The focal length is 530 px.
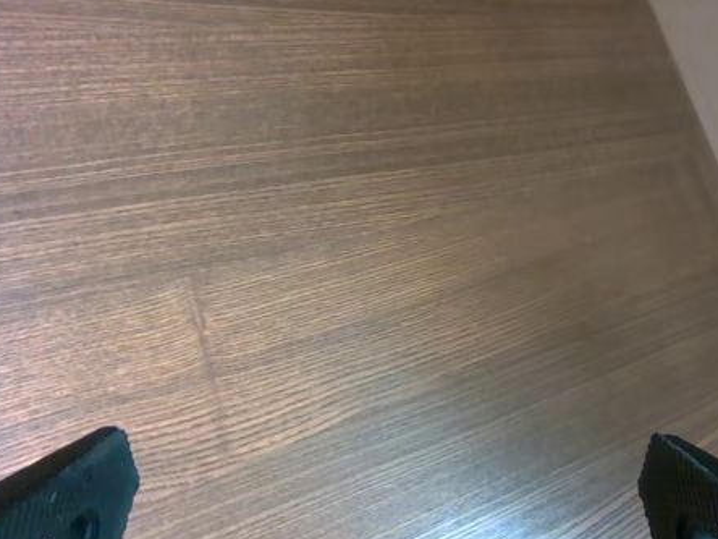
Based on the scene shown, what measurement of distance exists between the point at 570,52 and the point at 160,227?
366mm

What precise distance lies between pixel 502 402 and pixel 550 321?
72 millimetres

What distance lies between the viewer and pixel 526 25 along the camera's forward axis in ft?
1.403

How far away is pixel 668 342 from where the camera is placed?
0.404 m

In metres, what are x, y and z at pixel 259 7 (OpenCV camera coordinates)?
(-0.064, -0.169, 0.339)

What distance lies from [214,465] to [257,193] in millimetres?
150

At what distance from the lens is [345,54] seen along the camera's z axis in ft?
1.163

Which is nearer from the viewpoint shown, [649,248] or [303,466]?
[303,466]

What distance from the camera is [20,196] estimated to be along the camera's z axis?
0.265 metres

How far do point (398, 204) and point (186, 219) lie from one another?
13.1 cm

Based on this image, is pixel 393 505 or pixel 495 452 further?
pixel 495 452

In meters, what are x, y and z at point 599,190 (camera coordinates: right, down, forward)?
(0.195, -0.064, 0.414)

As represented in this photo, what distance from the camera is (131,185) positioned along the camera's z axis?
0.285 metres

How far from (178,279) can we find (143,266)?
0.019 m

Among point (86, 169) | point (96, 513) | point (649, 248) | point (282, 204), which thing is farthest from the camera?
point (649, 248)

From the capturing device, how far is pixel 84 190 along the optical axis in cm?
27.7

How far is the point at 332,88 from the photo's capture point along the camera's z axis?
13.59 inches

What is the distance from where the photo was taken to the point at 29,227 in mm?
264

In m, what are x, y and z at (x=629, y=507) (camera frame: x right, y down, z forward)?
(0.188, 0.165, 0.354)

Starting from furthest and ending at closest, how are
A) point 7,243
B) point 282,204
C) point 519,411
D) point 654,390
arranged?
point 654,390 → point 519,411 → point 282,204 → point 7,243

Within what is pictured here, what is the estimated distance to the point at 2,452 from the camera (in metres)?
0.240

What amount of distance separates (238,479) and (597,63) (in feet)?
1.433

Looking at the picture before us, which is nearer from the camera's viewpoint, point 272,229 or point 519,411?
point 272,229
